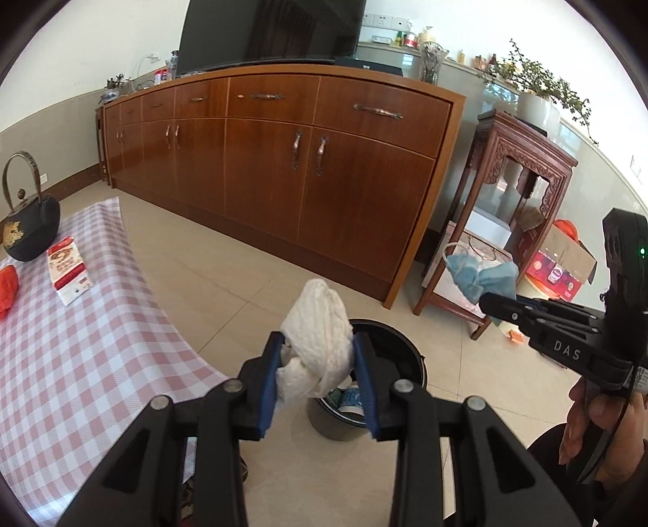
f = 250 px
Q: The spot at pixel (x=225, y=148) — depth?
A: Somewhere near 33.2 inches.
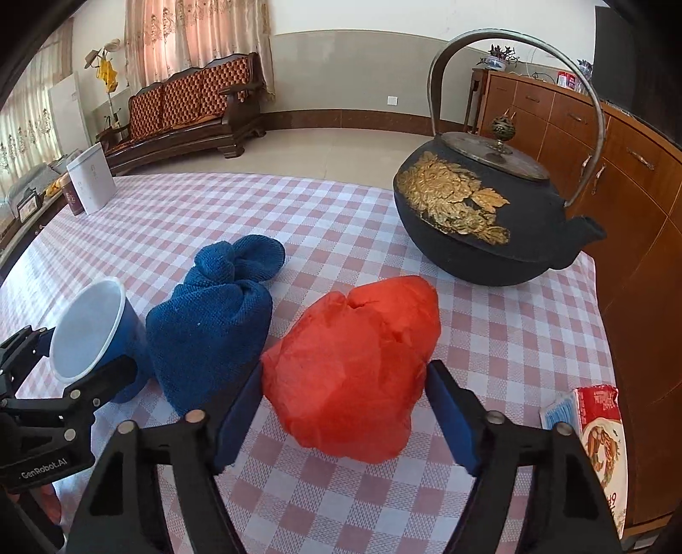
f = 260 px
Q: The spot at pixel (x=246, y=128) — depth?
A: Somewhere near 64.8 inches.
